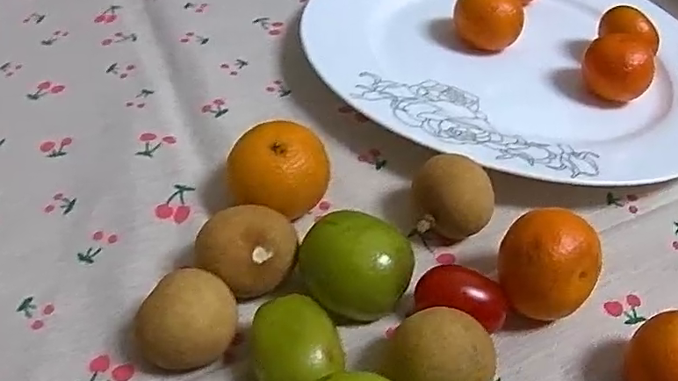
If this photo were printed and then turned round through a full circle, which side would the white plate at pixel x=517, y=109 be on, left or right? Right
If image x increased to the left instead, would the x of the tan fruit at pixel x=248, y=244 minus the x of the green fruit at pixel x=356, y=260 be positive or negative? Positive
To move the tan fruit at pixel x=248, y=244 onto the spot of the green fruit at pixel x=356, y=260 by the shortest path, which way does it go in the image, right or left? Right
